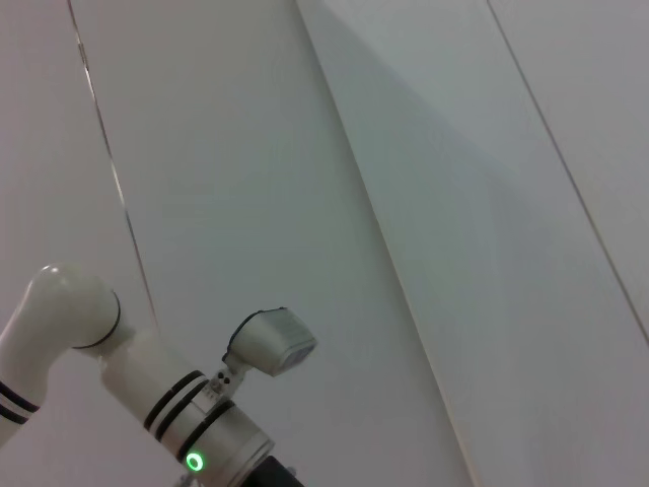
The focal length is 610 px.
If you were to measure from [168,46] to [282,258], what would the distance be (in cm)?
38.1

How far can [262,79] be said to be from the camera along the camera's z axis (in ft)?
3.036

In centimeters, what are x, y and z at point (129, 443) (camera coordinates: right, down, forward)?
(-26.8, 26.4, 82.3)

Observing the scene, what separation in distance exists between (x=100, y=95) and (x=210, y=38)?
0.628 ft

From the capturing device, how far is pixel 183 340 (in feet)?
2.865

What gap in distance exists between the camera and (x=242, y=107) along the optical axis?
3.028 feet

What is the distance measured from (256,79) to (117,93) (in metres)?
0.219

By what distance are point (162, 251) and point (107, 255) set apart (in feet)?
0.249

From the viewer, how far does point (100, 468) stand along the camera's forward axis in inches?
31.74

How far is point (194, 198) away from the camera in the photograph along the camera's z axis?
2.983 ft

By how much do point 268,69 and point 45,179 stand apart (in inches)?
14.25

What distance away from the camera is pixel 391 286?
2.789ft

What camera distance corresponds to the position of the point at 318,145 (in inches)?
35.24

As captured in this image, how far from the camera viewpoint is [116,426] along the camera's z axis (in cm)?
82.5

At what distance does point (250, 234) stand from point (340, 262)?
13.6 cm

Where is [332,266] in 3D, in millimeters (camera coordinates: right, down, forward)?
(1, 30, 860)

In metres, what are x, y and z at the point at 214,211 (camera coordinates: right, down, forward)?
(-0.171, -0.049, 0.899)

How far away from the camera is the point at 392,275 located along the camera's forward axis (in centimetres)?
85.2
